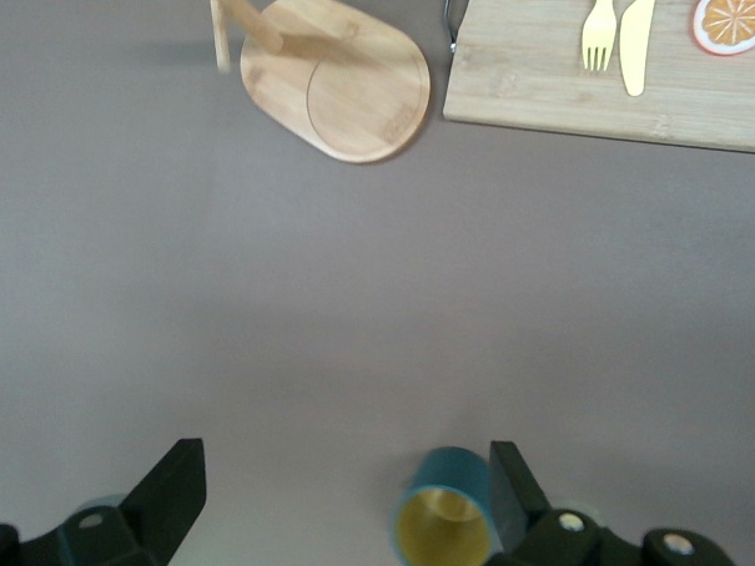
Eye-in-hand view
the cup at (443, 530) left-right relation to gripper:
Right.
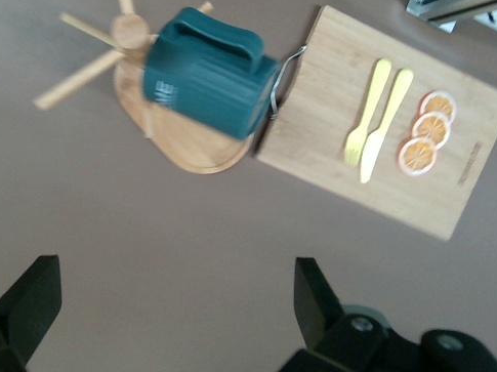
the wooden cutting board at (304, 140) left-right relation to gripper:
Right.
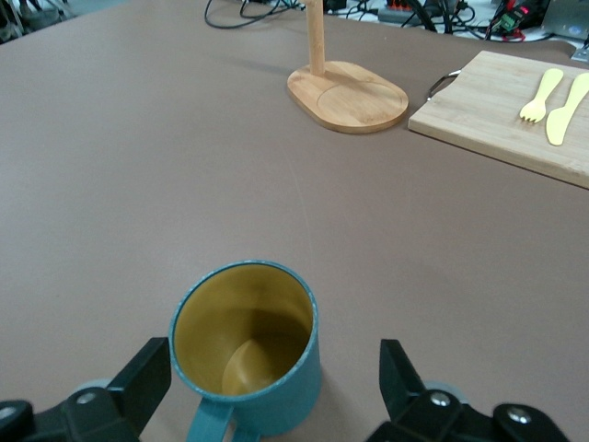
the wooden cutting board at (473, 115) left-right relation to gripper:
Right.
